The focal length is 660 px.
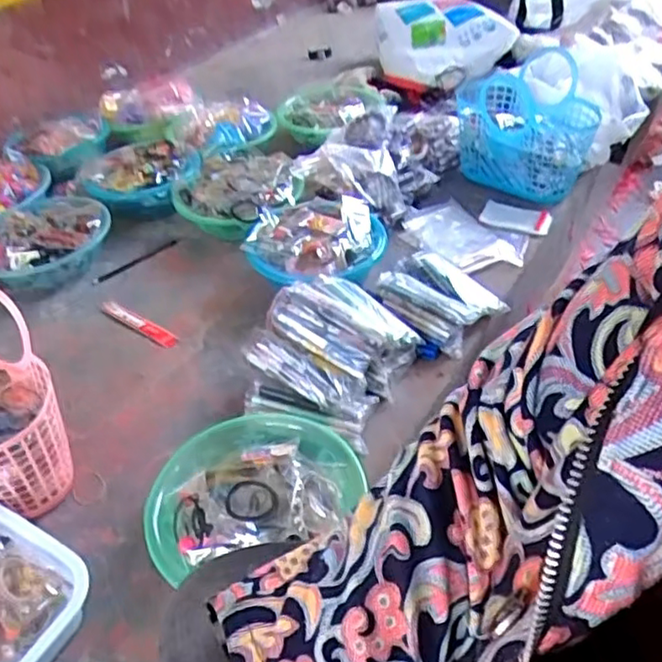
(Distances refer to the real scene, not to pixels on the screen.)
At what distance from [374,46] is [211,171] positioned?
38.92 inches

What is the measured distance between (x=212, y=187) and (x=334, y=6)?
1341 millimetres

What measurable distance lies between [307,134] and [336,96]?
181 mm

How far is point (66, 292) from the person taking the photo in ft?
3.840

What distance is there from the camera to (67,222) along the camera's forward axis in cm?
121.6

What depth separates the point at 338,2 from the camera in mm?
2221

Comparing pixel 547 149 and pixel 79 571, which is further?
pixel 547 149

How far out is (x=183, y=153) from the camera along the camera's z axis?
4.343 ft

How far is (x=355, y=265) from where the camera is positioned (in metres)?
1.039

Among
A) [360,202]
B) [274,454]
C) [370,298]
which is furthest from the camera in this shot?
[360,202]

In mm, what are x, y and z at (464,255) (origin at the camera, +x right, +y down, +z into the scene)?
(230, -130, 1134)

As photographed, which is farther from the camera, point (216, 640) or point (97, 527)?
point (97, 527)

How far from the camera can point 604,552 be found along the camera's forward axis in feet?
0.582

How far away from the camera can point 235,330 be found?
3.463 ft

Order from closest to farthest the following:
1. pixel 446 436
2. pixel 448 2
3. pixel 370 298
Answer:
pixel 446 436 → pixel 370 298 → pixel 448 2

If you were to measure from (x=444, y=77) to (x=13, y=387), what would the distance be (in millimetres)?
1310

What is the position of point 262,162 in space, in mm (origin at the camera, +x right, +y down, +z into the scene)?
(-137, -336, 1310)

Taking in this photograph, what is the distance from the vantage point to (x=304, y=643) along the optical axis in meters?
0.342

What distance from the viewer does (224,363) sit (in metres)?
0.997

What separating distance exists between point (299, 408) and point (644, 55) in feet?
4.377

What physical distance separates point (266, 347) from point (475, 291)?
359 millimetres

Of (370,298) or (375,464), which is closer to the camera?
(375,464)

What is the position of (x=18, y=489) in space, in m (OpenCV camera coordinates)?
(-0.360, 0.182, 0.755)
